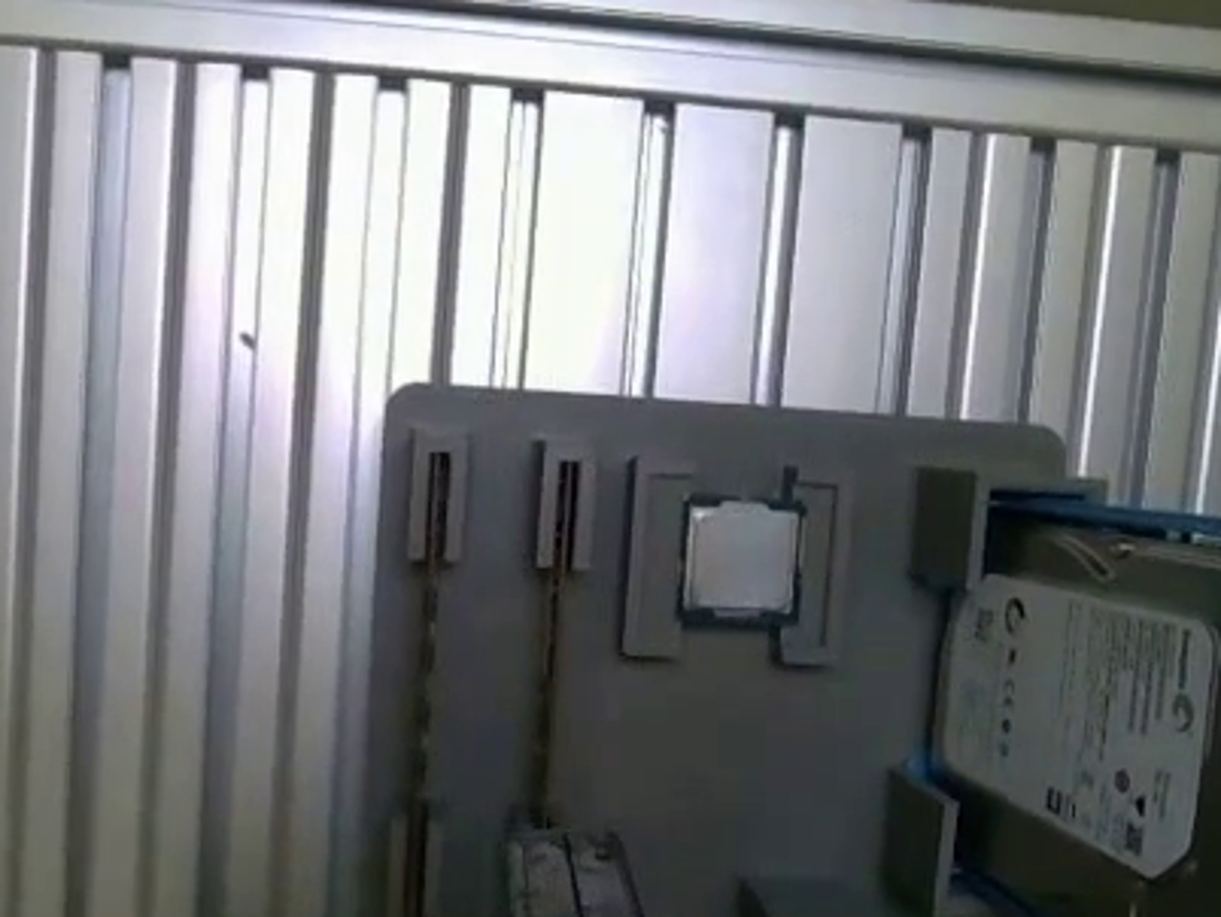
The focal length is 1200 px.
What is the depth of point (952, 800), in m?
0.335
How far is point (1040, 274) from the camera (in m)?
0.367
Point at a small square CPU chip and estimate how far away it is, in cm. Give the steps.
Pixel: (736, 560)
Opposite edges: (736, 620), (743, 499)
Size in the image = √((743 - 736)² + (620 - 499)²) = 121 px
Physical size ≈ 3.5 cm
Distance from the camera = focal length · physical size / size in the image = 1200 · 3.5 / 121 = 34.7 cm
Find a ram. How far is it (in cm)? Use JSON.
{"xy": [554, 681], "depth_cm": 35.6}
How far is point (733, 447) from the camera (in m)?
0.355
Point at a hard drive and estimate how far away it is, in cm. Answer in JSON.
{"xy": [1131, 736], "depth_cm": 27.0}
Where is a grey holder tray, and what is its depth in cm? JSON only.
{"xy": [718, 766], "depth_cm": 36.5}
